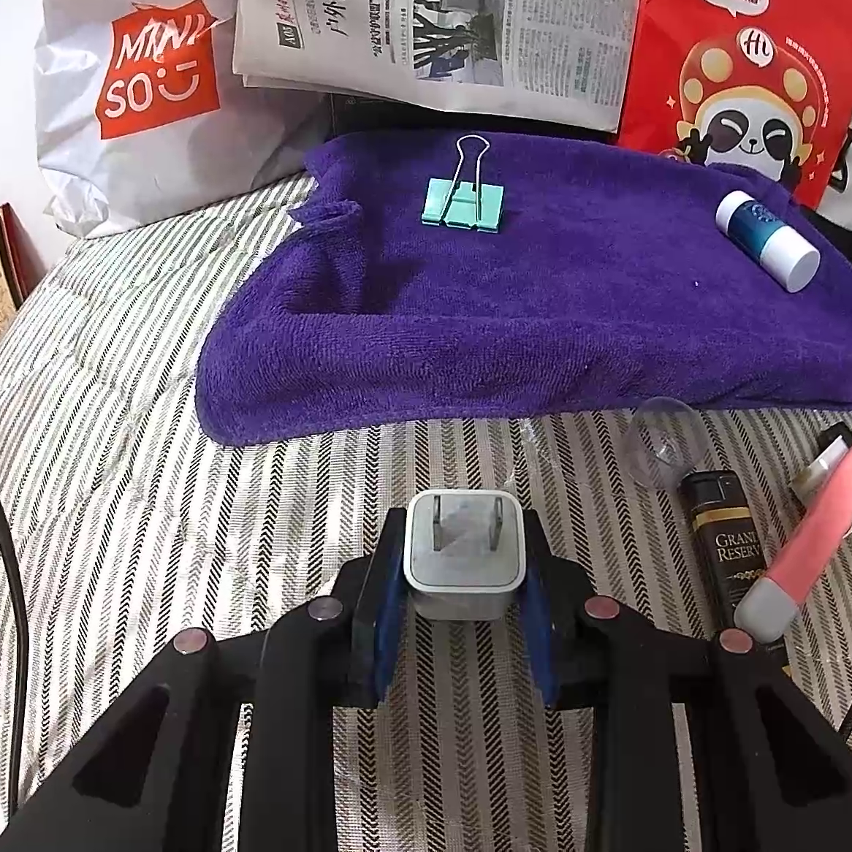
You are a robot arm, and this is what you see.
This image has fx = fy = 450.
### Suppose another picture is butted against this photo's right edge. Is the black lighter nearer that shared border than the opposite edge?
yes

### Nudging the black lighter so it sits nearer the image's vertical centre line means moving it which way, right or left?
left

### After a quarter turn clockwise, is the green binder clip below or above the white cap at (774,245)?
above

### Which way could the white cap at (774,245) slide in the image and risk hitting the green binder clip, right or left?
left

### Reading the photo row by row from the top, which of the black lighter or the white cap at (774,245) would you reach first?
the white cap

